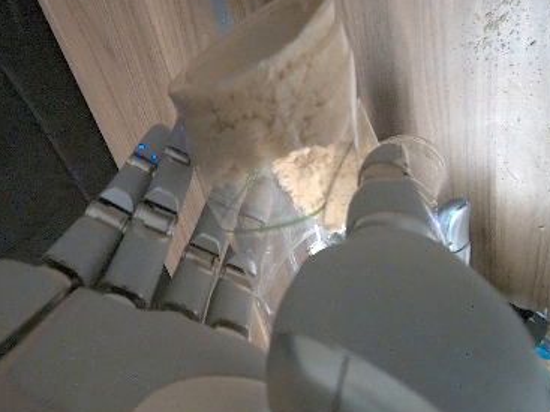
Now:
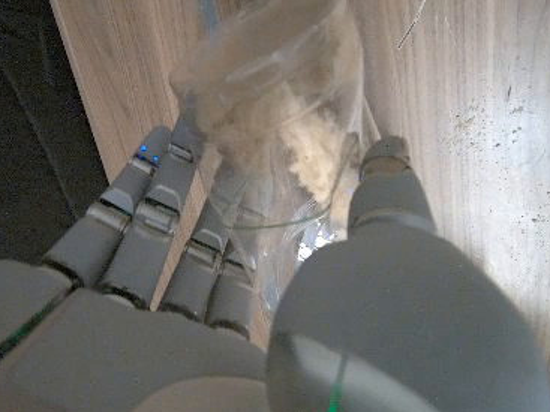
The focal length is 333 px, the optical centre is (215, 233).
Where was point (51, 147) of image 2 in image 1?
[36, 102]
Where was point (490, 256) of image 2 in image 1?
[515, 169]
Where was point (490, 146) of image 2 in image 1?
[524, 45]
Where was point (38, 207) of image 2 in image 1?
[34, 169]
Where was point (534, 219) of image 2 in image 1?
out of view
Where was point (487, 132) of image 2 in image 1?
[522, 29]
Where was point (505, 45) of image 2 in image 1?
out of view
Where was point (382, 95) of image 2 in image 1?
out of view
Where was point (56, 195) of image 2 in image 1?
[50, 154]
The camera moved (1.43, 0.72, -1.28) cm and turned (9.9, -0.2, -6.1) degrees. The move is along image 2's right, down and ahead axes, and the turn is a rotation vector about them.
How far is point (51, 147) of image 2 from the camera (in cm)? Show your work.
In image 1: (36, 102)
Lens distortion: small, but non-square pixels can throw off triangulation
Depth ≈ 50.8 cm
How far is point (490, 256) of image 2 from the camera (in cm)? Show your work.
In image 1: (515, 169)
Lens distortion: small
Corrected for the turn = (515, 169) rotated by (-9.9, 0.2, 6.1) degrees = (516, 259)
Disparity in x = 516 - 490 = 26 px
Pixels from centre = 516 - 215 = 301 px
Depth = (focal length · move right - pixels from centre · move ahead) / disparity = (333 · 1.43 - 301 · (-1.28)) / 26 = (476.19 - (-385.28)) / 26 = 861.47 / 26 = 33.1 cm
